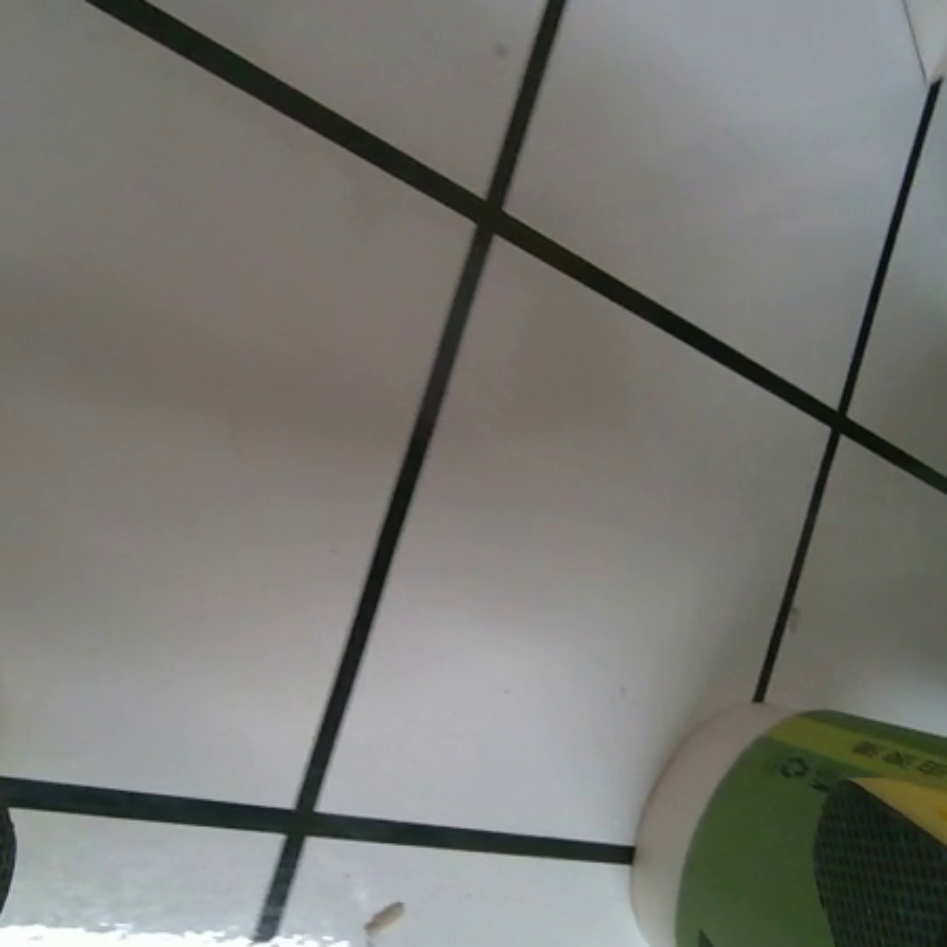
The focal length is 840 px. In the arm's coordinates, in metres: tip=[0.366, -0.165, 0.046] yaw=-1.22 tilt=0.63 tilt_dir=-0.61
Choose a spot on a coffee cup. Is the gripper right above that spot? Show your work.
Coffee cup: at (766, 848)
Going straight down, the gripper lands at: (283, 714)
Gap right in the picture ≈ 0.077 m
Gap up in the picture ≈ -0.030 m
Picture right, in the arm's axes = (cos(yaw), sin(yaw)) = (cos(-1.22), sin(-1.22)) = (0.344, -0.939)
Picture up, in the arm's axes = (-sin(yaw), cos(yaw)) = (0.939, 0.344)
Move = gap right × picture right + gap up × picture up = 0.077 × (0.344, -0.939) + (-0.030) × (0.939, 0.344) = (-0.002, -0.083) m
New position = tip + move = (0.366, -0.165) + (-0.002, -0.083) = (0.364, -0.248) m
Distance to move = √((-0.002)² + (-0.083)²) = 0.083 m
Lined up (within 0.02 m)? 0.083 ≥ 0.02, so no
